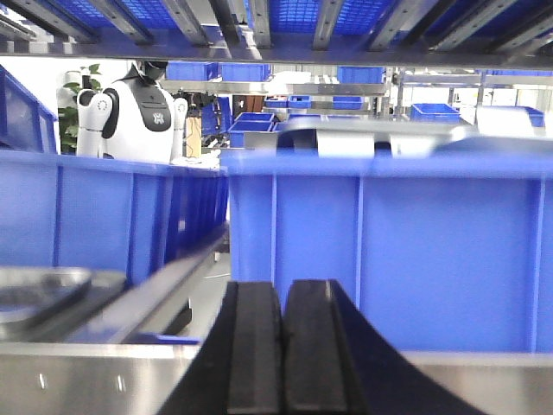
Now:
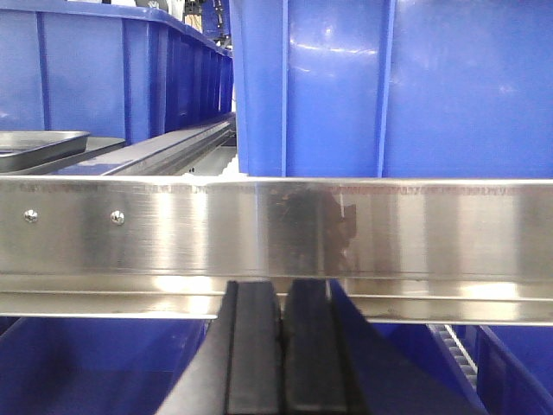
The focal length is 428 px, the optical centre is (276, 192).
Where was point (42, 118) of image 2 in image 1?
[51, 254]
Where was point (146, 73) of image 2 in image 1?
[151, 215]
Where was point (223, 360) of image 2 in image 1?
on the gripper
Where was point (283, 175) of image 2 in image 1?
hidden
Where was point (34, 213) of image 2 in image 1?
[48, 392]
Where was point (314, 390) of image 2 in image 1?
on the gripper
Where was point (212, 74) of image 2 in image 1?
[210, 195]
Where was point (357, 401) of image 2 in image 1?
on the gripper
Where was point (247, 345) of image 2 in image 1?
on the gripper
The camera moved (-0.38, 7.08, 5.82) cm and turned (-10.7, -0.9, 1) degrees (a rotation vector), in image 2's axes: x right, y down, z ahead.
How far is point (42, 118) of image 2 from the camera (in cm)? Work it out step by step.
In image 1: (51, 254)
Lens distortion: small
Corrected for the turn = (51, 254) rotated by (10.7, 0.9, -1) degrees = (62, 177)
Shift in y = 177 - 118 = 59 px
Pixels from centre = 177 - 192 = -15 px
Depth = (focal length · move down - pixels from centre · move ahead) / shift = (428 · 7.08 - (-15) · 5.82) / 59 = (3030.24 - (-87.3)) / 59 = 3117.54 / 59 = 52.8 cm
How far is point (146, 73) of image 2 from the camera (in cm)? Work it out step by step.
In image 1: (151, 215)
Lens distortion: small
Corrected for the turn = (151, 215) rotated by (10.7, 0.9, -1) degrees = (157, 137)
Shift in y = 137 - 73 = 64 px
Pixels from centre = 137 - 192 = -55 px
Depth = (focal length · move down - pixels from centre · move ahead) / shift = (428 · 7.08 - (-55) · 5.82) / 64 = (3030.24 - (-320.1)) / 64 = 3350.34 / 64 = 52.3 cm
